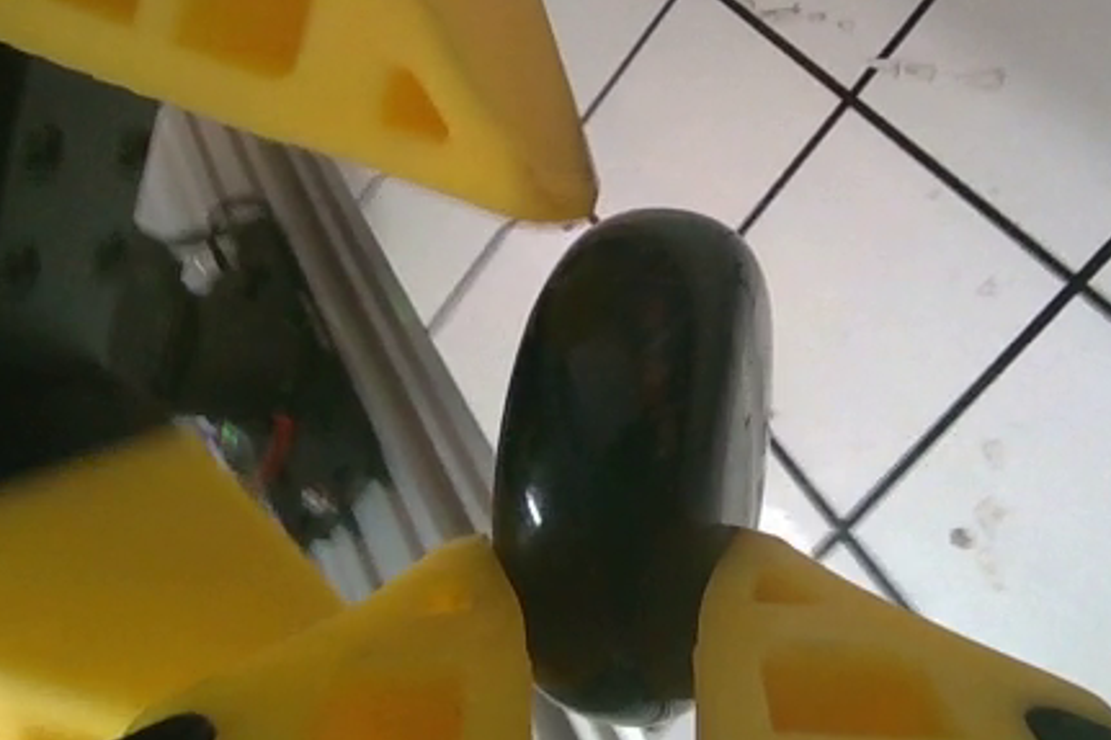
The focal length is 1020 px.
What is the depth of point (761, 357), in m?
0.099
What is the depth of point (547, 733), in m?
0.367
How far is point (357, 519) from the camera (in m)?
0.468
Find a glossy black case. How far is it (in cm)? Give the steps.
Position in the image: (627, 455)
Edge pixels: (593, 714), (670, 209)
Size in the image = √((670 - 593)² + (714 - 209)²) = 511 px
Actual size ≈ 4.5 cm
Depth = focal length · actual size / size in the image = 1020 · 4.5 / 511 = 9.0 cm
